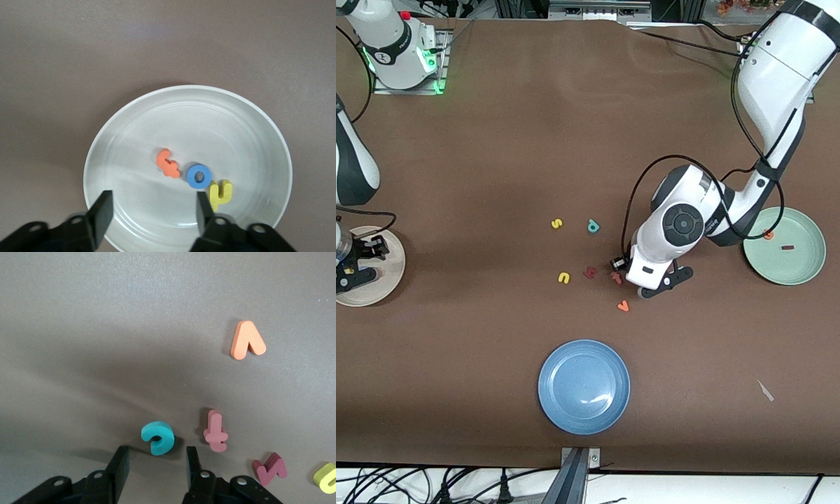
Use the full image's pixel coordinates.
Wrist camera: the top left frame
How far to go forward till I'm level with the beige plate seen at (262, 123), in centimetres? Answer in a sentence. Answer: The beige plate seen at (262, 123) lies ahead of the gripper tips, along the gripper axis, by 2.5 cm.
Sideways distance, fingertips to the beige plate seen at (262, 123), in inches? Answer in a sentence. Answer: Taken left-right from the claw, the beige plate seen at (262, 123) is located 3.8 in right.
